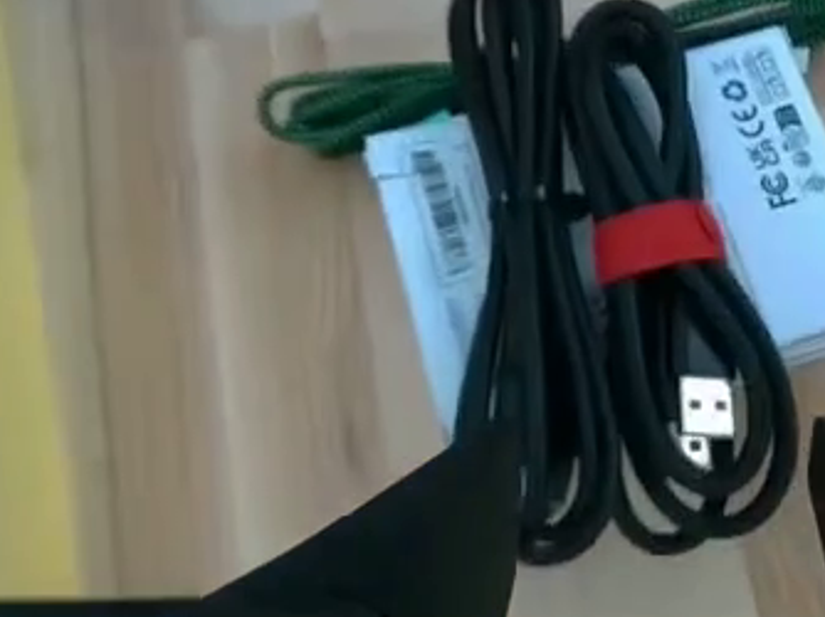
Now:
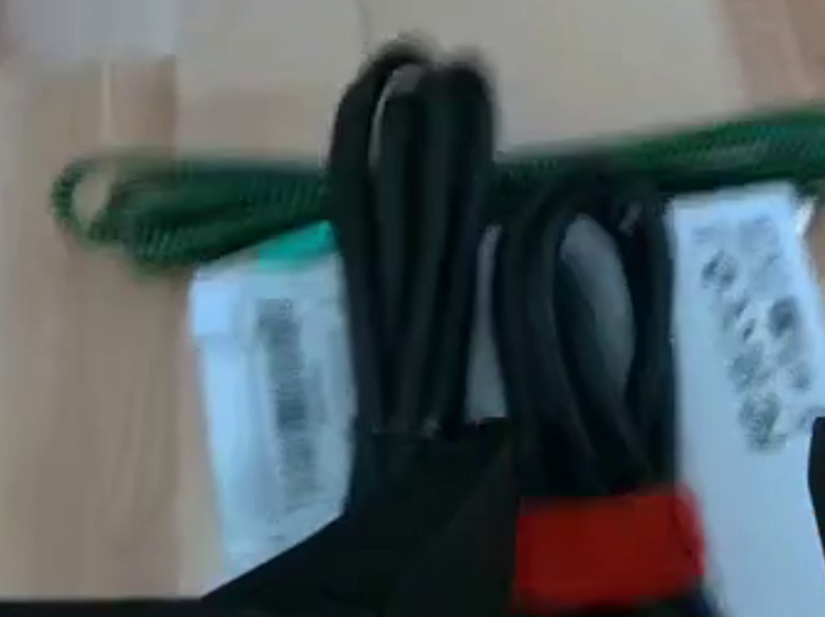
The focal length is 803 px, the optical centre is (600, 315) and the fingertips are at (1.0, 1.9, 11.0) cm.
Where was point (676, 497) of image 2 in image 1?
[702, 208]
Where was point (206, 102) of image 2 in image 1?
[345, 40]
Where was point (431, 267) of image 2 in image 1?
[528, 95]
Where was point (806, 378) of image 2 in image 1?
[808, 159]
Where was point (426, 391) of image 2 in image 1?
[536, 172]
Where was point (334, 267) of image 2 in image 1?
[460, 125]
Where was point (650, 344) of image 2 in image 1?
[673, 112]
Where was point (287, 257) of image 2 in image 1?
[426, 125]
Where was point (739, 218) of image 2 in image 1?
[745, 52]
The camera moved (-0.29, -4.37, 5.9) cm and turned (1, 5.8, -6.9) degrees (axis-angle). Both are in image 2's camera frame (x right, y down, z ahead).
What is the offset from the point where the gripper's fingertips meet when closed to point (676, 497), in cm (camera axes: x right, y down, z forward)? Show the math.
Same point in image 1: (702, 208)
Lens distortion: small
With the camera's turn undone = (702, 208) rotated by (-1, -5.8, 6.9) degrees = (631, 231)
Disparity in y = 231 - 497 = -266 px
Pixels from centre = 231 - 315 = -84 px
Depth = (focal length * move down - pixels from centre * move ahead) / disparity = (803 * (-4.37) - (-84) * 5.9) / (-266) = (-3509.11 - (-495.6)) / (-266) = -3013.51 / (-266) = 11.3 cm
Right of the camera = (x - centre x) * depth / focal length = (676 - 600) * 11.3 / 803 = 1.1 cm
Down from the camera = (y - centre y) * depth / focal length = (497 - 315) * 11.3 / 803 = 2.6 cm
From the fingertips = (right, down, depth) - fingertips = (1.1, 2.6, 11.3) - (1.0, 1.9, 11.0) = (0.1, 0.7, 0.3) cm
Would the fingertips close on that exact spot? yes
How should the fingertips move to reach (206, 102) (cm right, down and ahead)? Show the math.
Same point in image 1: (345, 40)
Lens distortion: small
With the camera's turn undone = (345, 40) rotated by (-1, -5.8, 6.9) degrees = (290, 12)
Disparity in y = 12 - 102 = -90 px
Pixels from centre = 12 - 315 = -303 px
Depth = (focal length * move down - pixels from centre * move ahead) / disparity = (803 * (-4.37) - (-303) * 5.9) / (-90) = (-3509.11 - (-1787.7)) / (-90) = -1721.41 / (-90) = 19.1 cm
Right of the camera = (x - centre x) * depth / focal length = (206 - 600) * 19.1 / 803 = -9.4 cm
Down from the camera = (y - centre y) * depth / focal length = (102 - 315) * 19.1 / 803 = -5.1 cm
From the fingertips = (right, down, depth) - fingertips = (-9.4, -5.1, 19.1) - (1.0, 1.9, 11.0) = (-10.4, -7.0, 8.1) cm
Would the fingertips close on that exact spot? no
